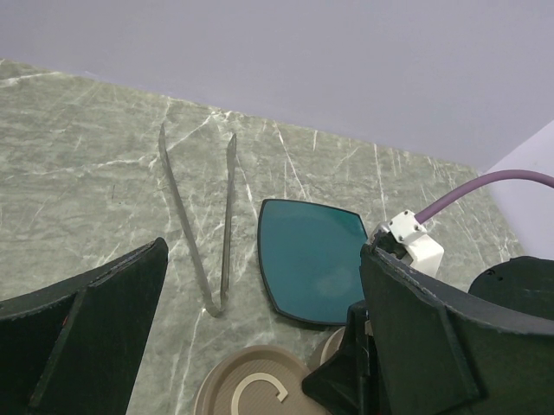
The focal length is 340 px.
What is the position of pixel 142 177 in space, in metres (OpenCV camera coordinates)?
(-0.178, -0.043, 0.452)

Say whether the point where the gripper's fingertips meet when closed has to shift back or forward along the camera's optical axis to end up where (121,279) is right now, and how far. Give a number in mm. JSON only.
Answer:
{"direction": "back", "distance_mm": 42}

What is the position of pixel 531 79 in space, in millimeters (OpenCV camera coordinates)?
(505, -258, 661)

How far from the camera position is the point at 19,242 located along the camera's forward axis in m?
0.347

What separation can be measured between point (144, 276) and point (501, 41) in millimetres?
708

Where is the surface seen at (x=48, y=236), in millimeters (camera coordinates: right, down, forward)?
(-246, 29, 362)

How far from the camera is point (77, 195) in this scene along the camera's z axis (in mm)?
400

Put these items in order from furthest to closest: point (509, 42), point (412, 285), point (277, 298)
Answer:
1. point (509, 42)
2. point (277, 298)
3. point (412, 285)

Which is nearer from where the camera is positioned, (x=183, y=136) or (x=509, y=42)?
(x=183, y=136)

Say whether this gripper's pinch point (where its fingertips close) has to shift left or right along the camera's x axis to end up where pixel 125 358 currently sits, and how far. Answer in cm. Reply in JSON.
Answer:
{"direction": "left", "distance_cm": 4.4}

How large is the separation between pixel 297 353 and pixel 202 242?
17.8cm

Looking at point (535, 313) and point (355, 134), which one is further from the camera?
point (355, 134)

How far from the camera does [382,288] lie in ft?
0.387

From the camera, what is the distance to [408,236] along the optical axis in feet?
0.789

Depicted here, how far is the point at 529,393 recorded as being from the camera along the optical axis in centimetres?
5.4

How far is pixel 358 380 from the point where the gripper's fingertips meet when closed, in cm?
16.0

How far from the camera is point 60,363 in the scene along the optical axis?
0.254 feet

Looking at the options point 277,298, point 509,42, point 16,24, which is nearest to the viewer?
point 277,298

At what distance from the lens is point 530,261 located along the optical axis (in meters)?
0.172

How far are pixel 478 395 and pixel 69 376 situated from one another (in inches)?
3.58

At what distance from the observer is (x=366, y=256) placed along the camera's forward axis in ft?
0.459

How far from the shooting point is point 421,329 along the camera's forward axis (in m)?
0.086

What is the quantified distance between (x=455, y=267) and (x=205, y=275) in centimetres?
45.6

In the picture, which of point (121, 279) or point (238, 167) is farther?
point (238, 167)

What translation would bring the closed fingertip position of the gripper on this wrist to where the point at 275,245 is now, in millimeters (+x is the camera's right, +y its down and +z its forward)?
(6, 31, 304)

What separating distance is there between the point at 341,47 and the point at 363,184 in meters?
0.243

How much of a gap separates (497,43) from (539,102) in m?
0.231
